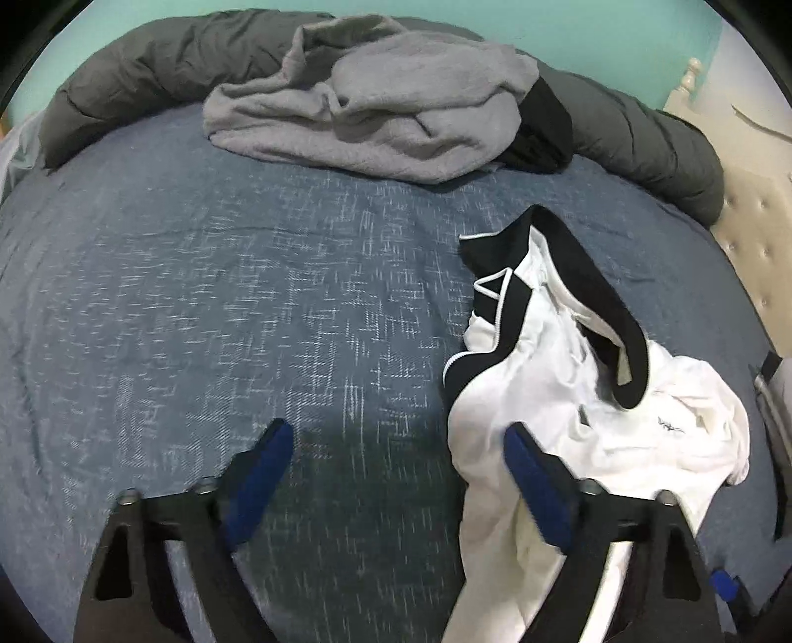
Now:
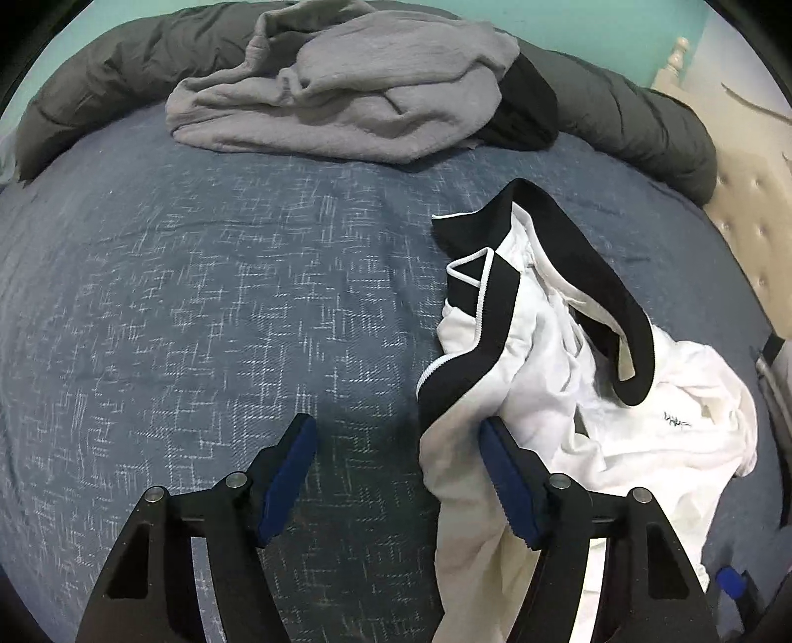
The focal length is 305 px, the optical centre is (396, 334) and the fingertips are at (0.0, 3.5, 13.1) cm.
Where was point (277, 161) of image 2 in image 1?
[316, 174]
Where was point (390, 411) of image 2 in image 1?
[425, 402]
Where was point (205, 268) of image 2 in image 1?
[256, 270]
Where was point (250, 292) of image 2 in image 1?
[301, 294]
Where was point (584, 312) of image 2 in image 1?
[589, 326]
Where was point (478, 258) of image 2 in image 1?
[500, 277]
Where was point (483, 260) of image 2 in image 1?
[502, 278]
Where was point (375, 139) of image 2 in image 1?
[407, 160]
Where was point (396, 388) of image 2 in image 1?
[431, 383]
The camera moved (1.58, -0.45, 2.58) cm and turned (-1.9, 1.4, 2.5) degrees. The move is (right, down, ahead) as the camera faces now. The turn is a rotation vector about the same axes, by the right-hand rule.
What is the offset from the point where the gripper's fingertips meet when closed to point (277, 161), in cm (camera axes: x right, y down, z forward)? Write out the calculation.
Same point in image 1: (316, 174)
Lens distortion: too large to triangulate
Estimated depth: about 22.3 cm
Right of the camera: about -10.6 cm
Down from the camera: about -15.4 cm
Offset = (right, down, depth) - fingertips = (-10.6, -15.4, 22.3) - (0.0, 3.5, 13.1) = (-10.6, -18.9, 9.2) cm
Between the fingers? no
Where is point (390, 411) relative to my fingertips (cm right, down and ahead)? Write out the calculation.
Same point in image 1: (425, 402)
Lens distortion: small
Without the rotation = (425, 402) rotated by (1.9, -1.4, -2.5) degrees = (420, 390)
Shift in x = 420 - 390 = 30 px
Pixels from centre = 420 - 396 = 24 px
Depth = (focal length * move right - pixels from centre * move ahead) / shift = (305 * 1.58 - 24 * 2.58) / 30 = (481.9 - 61.92) / 30 = 419.98 / 30 = 14.0 cm
Right of the camera = (x - centre x) * depth / focal length = (390 - 396) * 14.0 / 305 = -0.3 cm
Down from the camera = (y - centre y) * depth / focal length = (411 - 334) * 14.0 / 305 = 3.5 cm
Offset = (right, down, depth) - fingertips = (-0.3, 3.5, 14.0) - (0.0, 3.5, 13.1) = (-0.3, 0.0, 0.9) cm
Between the fingers? maybe
